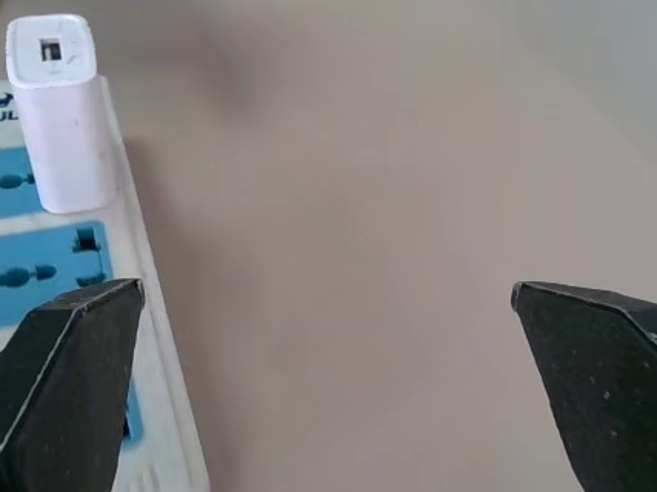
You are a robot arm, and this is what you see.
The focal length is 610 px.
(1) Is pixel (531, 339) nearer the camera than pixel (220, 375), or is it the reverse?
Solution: pixel (531, 339)
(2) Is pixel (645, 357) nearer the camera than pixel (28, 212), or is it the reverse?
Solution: pixel (645, 357)
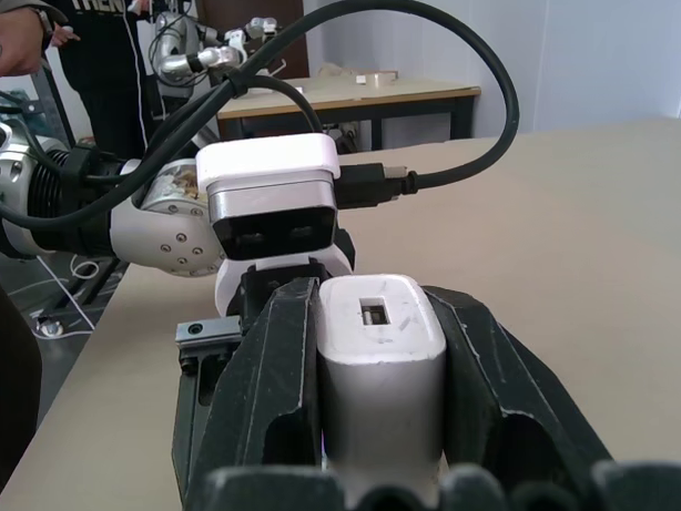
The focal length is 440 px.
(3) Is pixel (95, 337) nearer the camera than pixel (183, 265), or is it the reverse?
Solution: pixel (183, 265)
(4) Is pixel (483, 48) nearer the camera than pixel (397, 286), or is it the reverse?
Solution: pixel (397, 286)
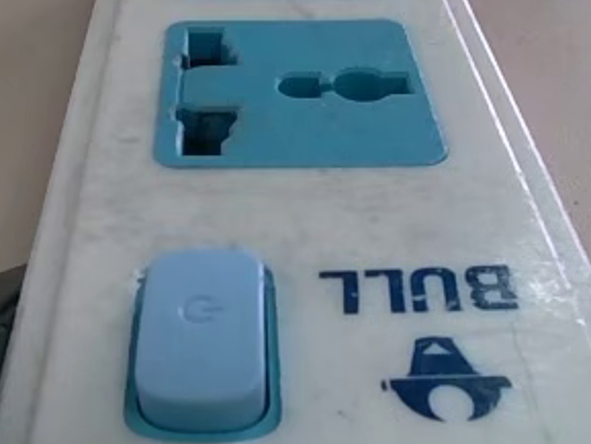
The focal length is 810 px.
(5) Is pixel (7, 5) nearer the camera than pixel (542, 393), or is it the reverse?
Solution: pixel (542, 393)
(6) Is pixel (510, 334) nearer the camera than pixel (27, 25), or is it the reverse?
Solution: pixel (510, 334)
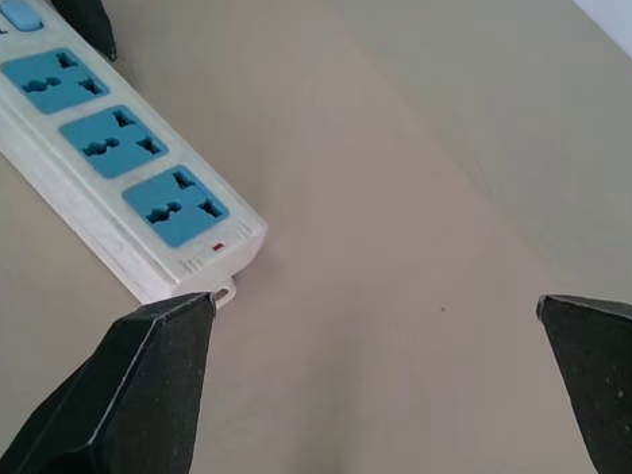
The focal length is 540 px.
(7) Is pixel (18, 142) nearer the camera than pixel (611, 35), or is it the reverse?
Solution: pixel (18, 142)
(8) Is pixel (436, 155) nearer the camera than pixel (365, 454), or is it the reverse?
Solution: pixel (365, 454)
